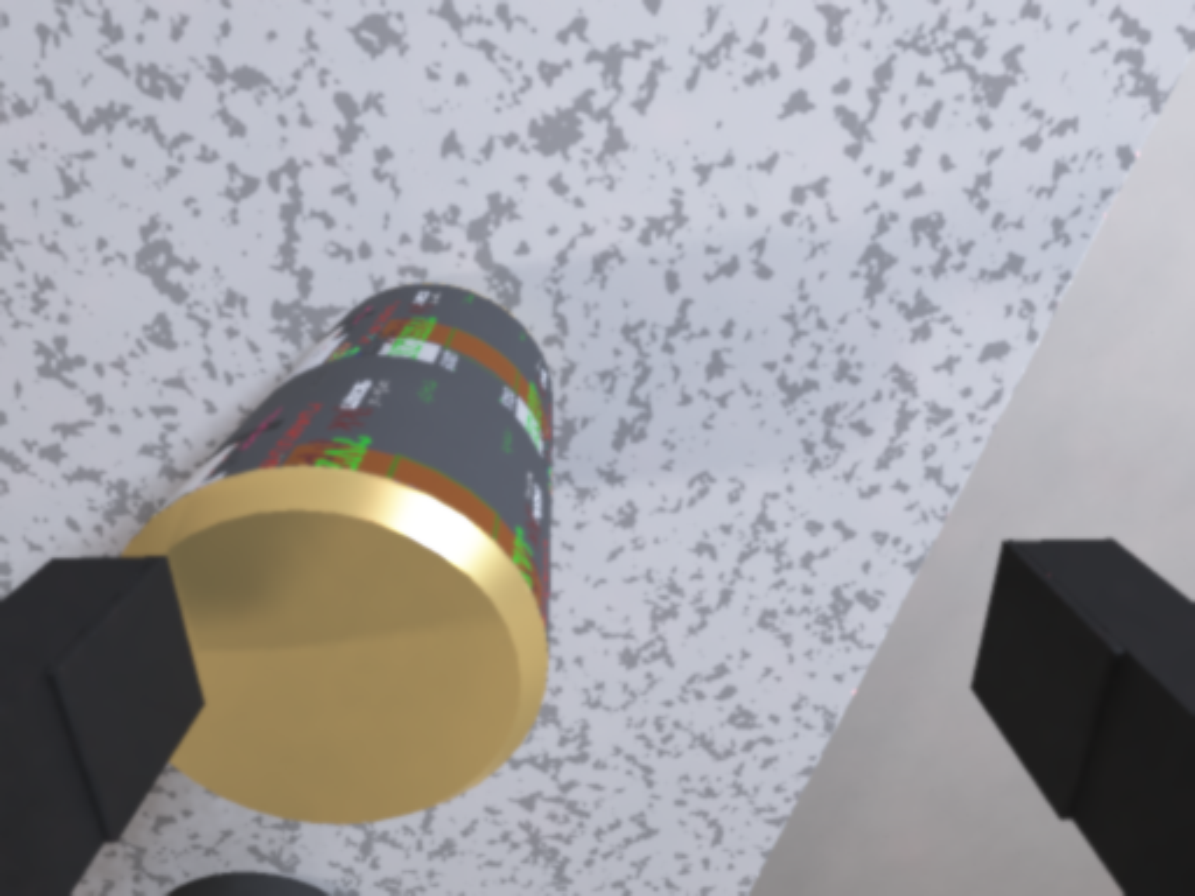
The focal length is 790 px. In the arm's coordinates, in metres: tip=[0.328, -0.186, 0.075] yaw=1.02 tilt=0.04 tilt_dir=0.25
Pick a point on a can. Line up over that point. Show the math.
Can: at (372, 565)
Spot straight below the gripper: (572, 333)
Gap right in the picture ~ -0.029 m
Gap up in the picture ~ 0.002 m
Picture right, in the arm's axes = (cos(yaw), sin(yaw)) = (cos(1.02), sin(1.02)) = (0.523, 0.852)
Picture up, in the arm's axes = (-sin(yaw), cos(yaw)) = (-0.852, 0.523)
Move = gap right * picture right + gap up * picture up = -0.029 * (0.523, 0.852) + 0.002 * (-0.852, 0.523) = (-0.017, -0.024) m
New position = tip + move = (0.328, -0.186) + (-0.017, -0.024) = (0.311, -0.210) m
Length of the move = sqrt((-0.017)**2 + (-0.024)**2) = 0.029 m
Already lined up (within 0.02 m)? 0.029 >= 0.02, so no
